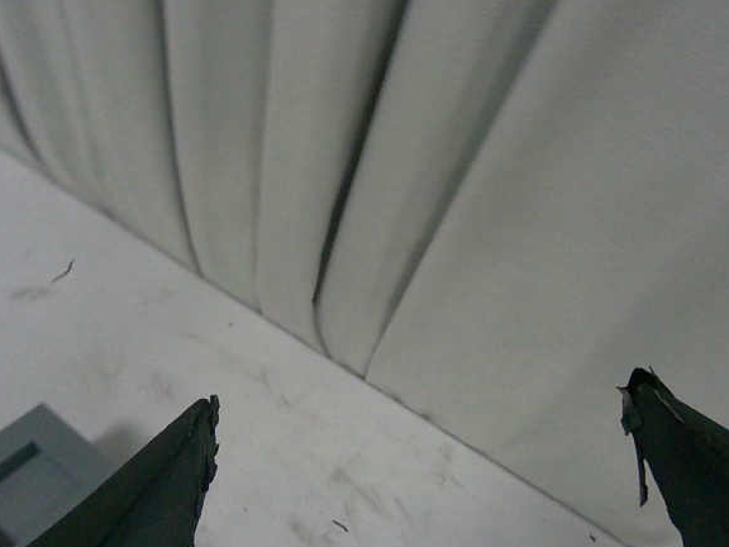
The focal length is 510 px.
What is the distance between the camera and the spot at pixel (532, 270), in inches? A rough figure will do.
12in
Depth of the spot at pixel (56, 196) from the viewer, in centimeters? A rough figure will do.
61cm
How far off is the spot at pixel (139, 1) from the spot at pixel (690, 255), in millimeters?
377mm
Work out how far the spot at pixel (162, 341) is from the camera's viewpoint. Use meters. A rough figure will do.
0.49m
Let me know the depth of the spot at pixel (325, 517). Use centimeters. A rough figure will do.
40cm
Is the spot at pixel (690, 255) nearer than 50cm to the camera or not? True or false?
true
